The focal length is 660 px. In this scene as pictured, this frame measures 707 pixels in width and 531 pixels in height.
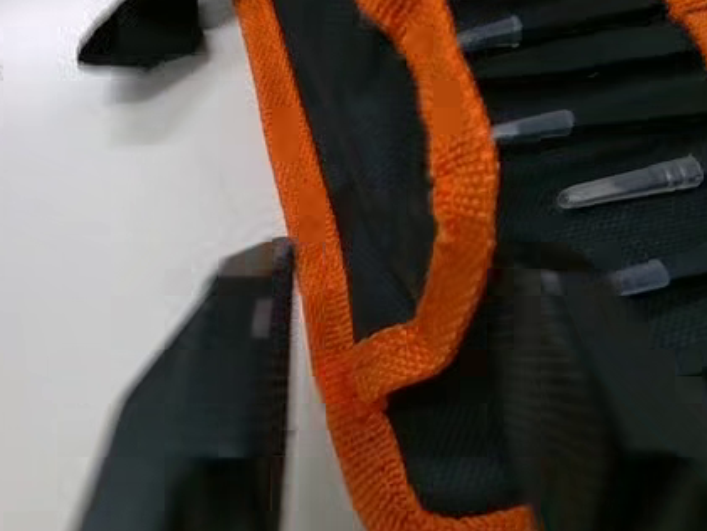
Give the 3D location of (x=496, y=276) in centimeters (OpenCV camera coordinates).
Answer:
(2.0, 0.1, 9.4)

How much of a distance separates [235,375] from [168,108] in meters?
0.107

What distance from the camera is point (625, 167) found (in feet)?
0.403

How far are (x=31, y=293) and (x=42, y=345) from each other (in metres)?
0.013

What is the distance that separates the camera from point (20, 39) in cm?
17.0

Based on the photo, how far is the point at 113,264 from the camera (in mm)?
135

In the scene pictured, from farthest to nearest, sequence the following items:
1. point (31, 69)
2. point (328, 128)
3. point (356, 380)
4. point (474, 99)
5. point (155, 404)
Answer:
point (31, 69) → point (328, 128) → point (356, 380) → point (474, 99) → point (155, 404)

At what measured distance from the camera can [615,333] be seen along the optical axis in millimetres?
70

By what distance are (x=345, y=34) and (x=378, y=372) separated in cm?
6.1

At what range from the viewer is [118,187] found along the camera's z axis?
0.145 meters

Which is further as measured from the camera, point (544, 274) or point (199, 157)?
point (199, 157)

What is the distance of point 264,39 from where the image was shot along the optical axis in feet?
0.492

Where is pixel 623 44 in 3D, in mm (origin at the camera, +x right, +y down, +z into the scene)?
(56, -45, 133)

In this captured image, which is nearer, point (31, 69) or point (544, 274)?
point (544, 274)

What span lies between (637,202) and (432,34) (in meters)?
0.052

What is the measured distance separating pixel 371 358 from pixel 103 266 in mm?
65

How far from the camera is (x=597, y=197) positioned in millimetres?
120

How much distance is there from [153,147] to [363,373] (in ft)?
0.260

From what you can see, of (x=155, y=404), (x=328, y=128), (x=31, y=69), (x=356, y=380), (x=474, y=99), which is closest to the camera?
(x=155, y=404)

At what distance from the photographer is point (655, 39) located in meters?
0.133

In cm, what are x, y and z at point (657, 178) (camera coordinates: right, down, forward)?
(5.5, -1.6, 12.0)

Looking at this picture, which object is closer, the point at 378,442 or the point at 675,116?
the point at 378,442

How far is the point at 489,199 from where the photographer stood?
0.255ft
